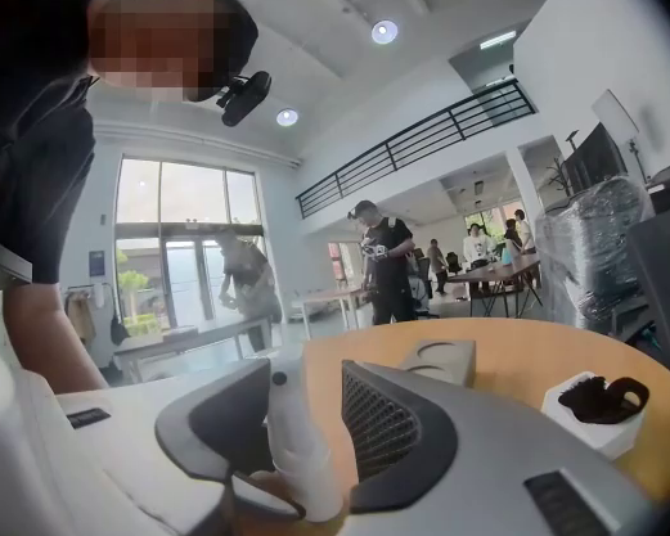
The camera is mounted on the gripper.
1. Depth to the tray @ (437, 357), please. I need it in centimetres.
39.4 centimetres from the camera.
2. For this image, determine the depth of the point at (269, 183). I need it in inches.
It's roughly 253.9 inches from the lens.
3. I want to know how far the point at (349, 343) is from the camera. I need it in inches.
Estimated at 31.5 inches.
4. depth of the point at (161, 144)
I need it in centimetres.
Maybe 357.2 centimetres.
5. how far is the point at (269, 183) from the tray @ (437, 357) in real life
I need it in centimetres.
Close to 737.8 centimetres.
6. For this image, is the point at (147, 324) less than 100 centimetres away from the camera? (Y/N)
N
